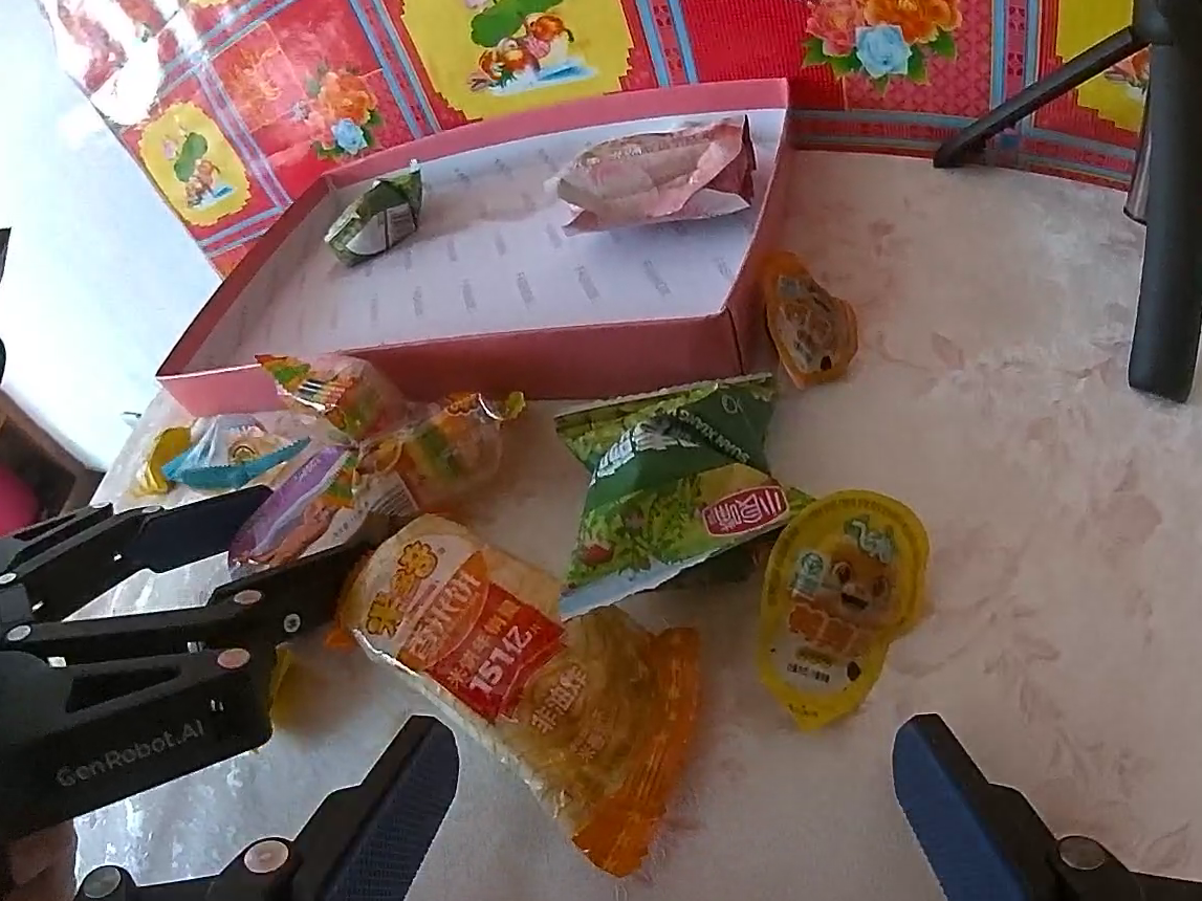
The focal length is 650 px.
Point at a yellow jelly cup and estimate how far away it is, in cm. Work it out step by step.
Position in the image: (835, 597)
Endpoints: (773, 695), (897, 501)
Size in the image = √((897 - 773)² + (695 - 501)²) = 230 px
Actual size ≈ 4.8 cm
Distance from the camera = focal length · actual size / size in the image = 650 · 4.8 / 230 = 13.6 cm
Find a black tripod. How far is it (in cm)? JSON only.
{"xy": [1162, 159], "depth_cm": 12.4}
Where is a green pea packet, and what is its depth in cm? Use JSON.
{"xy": [677, 482], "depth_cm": 13.2}
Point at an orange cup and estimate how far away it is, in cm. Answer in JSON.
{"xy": [808, 324], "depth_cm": 16.6}
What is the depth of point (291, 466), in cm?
18.2
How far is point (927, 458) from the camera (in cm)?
15.8
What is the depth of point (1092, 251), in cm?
18.6
